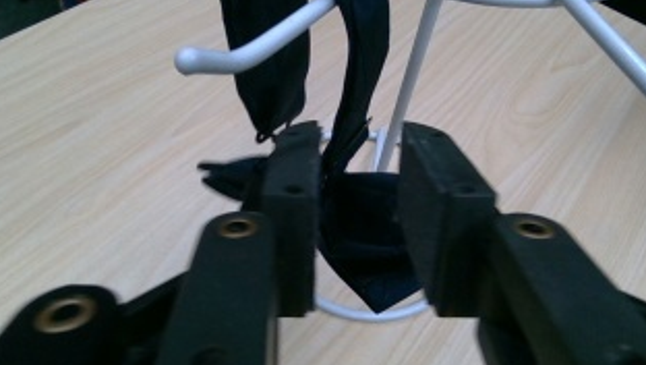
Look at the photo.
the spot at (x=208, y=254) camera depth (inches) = 2.7
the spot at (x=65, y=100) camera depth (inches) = 12.9
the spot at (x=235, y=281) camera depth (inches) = 2.5
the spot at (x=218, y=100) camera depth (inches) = 13.4
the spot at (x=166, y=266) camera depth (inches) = 10.5
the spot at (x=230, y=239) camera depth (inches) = 2.8
